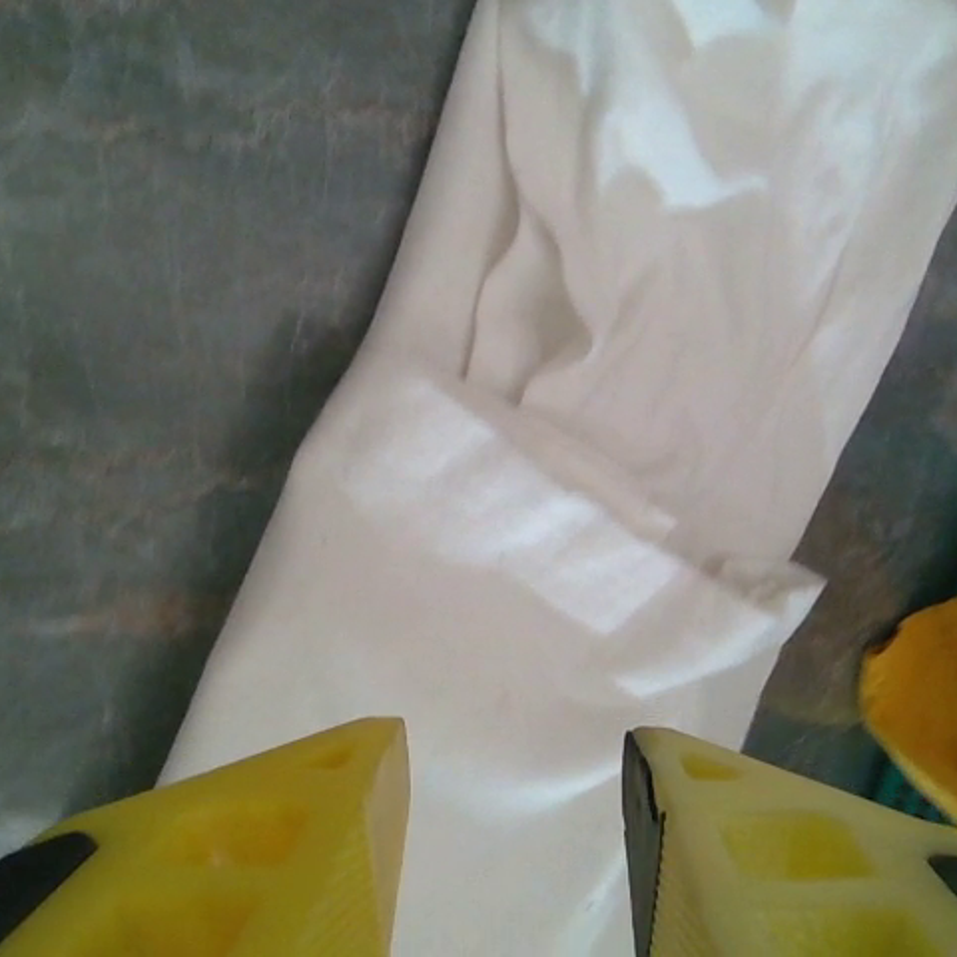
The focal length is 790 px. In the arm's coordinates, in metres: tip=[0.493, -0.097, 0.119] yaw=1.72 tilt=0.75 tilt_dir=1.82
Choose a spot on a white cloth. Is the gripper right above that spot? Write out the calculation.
White cloth: pixel (682, 208)
Going straight down, the gripper lands at: (190, 517)
Gap right in the image ≈ 0.142 m
Gap up in the image ≈ 0.055 m
Image right, in the arm's axes = (cos(yaw), sin(yaw)) = (cos(1.72), sin(1.72)) = (-0.149, 0.989)
Image up, in the arm's axes = (-sin(yaw), cos(yaw)) = (-0.989, -0.149)
Move = gap right × image right + gap up × image up = 0.142 × (-0.149, 0.989) + 0.055 × (-0.989, -0.149) = (-0.076, 0.132) m
Target = tip + move = (0.493, -0.097) + (-0.076, 0.132) = (0.417, 0.035) m
Length of the move = √((-0.076)² + 0.132²) = 0.152 m
Lined up (within 0.02 m)? 0.152 ≥ 0.02, so no
